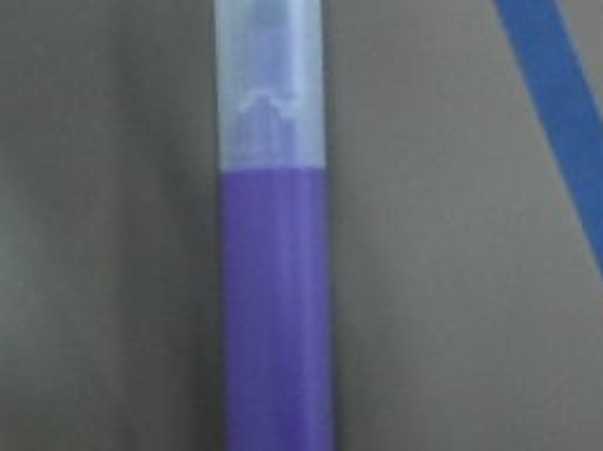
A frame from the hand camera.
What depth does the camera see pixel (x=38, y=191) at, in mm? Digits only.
155
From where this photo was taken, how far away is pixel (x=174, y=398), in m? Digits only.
0.160
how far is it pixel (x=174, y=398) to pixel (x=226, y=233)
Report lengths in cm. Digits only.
2.6
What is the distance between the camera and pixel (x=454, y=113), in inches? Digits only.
6.8
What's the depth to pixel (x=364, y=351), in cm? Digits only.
16.9
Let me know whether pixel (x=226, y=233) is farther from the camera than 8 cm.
Yes.
